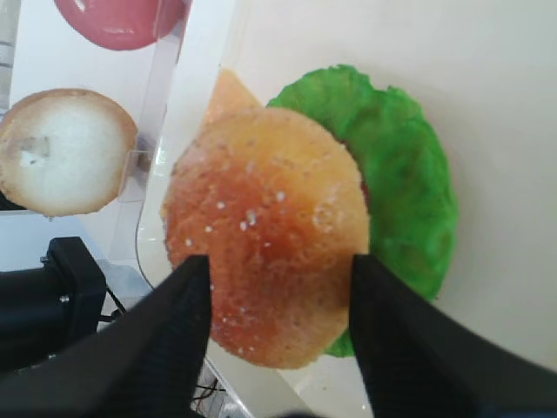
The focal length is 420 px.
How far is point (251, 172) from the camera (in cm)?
12.7
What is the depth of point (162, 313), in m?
0.086
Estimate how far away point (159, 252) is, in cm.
30.4
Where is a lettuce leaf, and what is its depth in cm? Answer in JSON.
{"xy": [381, 125], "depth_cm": 16.2}
